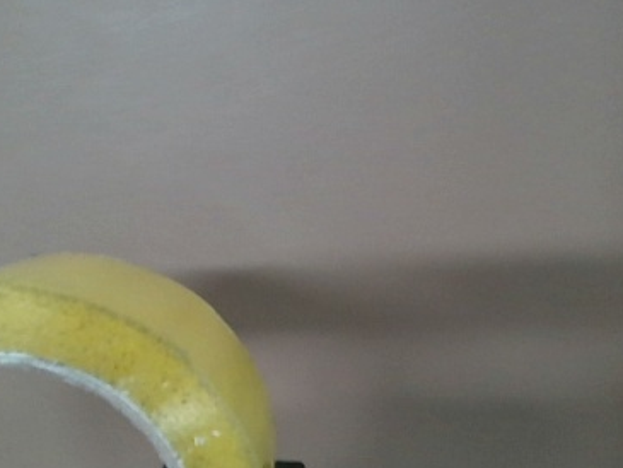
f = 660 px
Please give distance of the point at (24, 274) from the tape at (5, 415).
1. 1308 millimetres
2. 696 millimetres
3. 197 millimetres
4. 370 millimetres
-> 3
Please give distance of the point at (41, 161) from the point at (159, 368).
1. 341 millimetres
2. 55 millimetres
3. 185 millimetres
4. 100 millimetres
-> 3
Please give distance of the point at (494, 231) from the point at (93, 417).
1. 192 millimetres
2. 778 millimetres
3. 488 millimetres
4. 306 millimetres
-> 1
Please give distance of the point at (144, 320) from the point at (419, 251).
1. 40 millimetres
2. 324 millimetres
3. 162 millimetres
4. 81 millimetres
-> 3
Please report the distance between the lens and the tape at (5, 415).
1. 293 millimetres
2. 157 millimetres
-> 1
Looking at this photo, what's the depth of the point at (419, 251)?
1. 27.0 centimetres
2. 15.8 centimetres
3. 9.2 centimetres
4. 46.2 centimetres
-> 1
